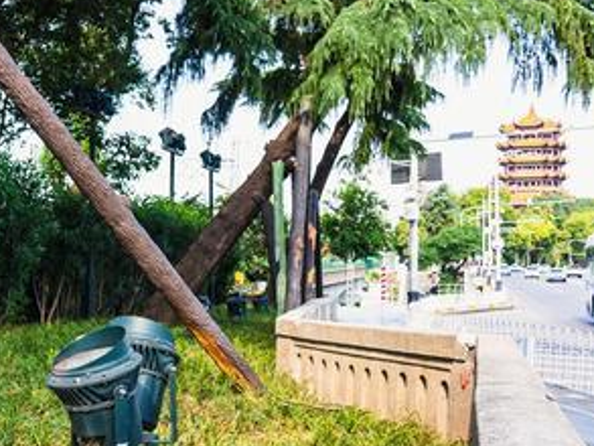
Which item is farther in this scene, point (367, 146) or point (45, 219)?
point (367, 146)

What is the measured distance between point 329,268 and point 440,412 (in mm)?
40224

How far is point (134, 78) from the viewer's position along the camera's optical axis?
16.8 metres

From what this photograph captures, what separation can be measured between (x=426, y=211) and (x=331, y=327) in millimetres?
68581

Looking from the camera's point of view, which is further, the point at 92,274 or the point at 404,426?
the point at 92,274

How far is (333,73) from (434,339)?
5.48 metres

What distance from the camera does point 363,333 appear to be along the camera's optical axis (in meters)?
6.09

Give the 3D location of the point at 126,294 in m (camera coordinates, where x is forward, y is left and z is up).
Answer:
(13.19, 3.03, -1.28)

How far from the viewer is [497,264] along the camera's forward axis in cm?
4717

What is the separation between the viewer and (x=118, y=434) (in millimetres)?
2827

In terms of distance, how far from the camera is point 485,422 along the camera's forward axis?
10.6 feet

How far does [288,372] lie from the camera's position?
23.9ft

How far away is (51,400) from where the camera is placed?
15.8 feet

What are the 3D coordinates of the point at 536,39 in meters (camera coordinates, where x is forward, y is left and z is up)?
(11.13, -3.25, 2.55)

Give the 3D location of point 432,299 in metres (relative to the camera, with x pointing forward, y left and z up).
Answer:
(28.01, -4.67, -2.67)

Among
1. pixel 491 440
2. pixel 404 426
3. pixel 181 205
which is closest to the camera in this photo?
pixel 491 440

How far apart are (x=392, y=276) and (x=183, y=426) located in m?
15.5

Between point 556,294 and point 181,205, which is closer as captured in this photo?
point 181,205

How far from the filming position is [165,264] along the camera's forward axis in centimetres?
510

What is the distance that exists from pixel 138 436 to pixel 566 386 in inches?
387

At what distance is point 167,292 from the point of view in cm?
515

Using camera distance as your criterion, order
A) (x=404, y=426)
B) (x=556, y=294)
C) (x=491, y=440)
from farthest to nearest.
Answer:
(x=556, y=294) > (x=404, y=426) > (x=491, y=440)

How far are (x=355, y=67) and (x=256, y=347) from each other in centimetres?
383
